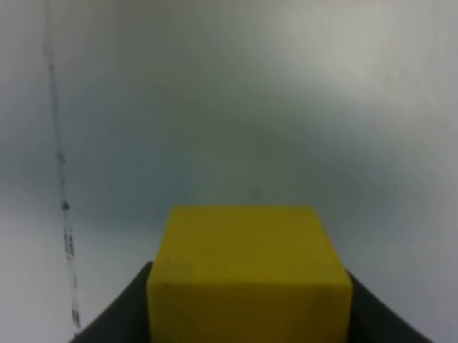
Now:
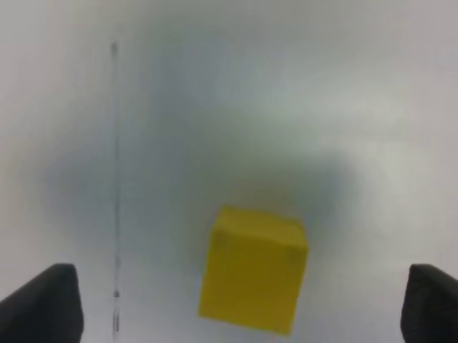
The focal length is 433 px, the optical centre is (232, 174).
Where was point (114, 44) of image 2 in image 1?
out of view
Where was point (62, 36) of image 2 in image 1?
out of view
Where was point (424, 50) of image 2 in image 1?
out of view
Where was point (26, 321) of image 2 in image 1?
on the gripper
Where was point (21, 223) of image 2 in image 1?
out of view
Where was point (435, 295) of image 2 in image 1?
on the gripper
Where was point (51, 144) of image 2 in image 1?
out of view
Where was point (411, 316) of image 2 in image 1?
on the gripper
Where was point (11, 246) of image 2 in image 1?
out of view
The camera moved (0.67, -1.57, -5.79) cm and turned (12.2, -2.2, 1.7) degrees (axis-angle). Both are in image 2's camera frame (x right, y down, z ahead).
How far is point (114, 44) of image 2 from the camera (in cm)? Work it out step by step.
In image 1: out of view, so can't triangulate
Estimated depth: about 19.9 cm
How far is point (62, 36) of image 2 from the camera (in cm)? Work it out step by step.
In image 1: out of view, so can't triangulate
Estimated depth: about 19.9 cm
